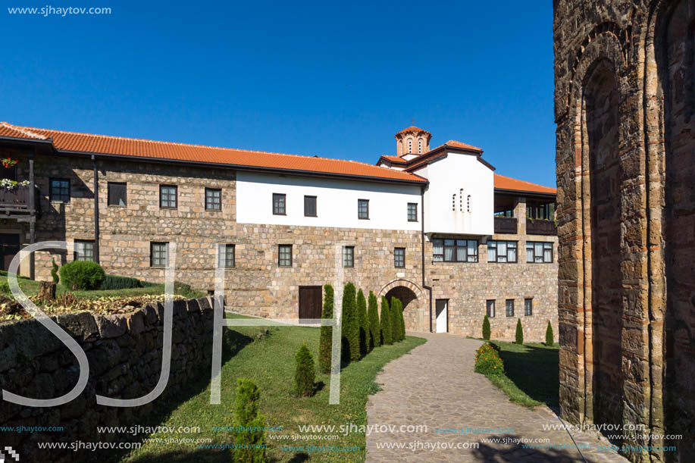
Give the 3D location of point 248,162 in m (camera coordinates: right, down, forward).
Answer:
(-4.69, -3.28, 20.69)

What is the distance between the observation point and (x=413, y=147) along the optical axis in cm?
2972

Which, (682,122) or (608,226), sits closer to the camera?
(682,122)

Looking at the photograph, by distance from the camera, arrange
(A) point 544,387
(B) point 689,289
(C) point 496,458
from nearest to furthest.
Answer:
(B) point 689,289 → (C) point 496,458 → (A) point 544,387

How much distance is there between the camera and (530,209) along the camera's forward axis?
91.2 ft

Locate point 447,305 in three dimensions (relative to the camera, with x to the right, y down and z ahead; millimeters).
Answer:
(5571, 4094, 24219)

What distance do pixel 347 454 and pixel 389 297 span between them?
61.9ft

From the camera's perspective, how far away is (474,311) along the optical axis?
24672mm

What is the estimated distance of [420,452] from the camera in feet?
19.6

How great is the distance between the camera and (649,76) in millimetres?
5262

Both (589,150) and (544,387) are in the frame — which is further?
(544,387)

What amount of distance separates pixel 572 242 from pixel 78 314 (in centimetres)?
703

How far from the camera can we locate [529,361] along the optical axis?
13641 mm

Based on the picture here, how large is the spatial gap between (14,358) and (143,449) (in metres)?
2.17

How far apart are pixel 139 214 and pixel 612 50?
58.6 feet

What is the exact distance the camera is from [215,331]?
1077 cm

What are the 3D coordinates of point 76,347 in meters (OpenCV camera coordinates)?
(-3.17, 1.36, 5.09)

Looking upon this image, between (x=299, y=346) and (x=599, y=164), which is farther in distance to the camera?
(x=299, y=346)

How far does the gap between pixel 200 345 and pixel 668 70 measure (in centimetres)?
946

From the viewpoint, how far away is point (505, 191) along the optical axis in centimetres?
2542

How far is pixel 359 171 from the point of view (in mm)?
23062

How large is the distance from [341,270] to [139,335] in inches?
607

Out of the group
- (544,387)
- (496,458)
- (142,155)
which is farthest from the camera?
(142,155)
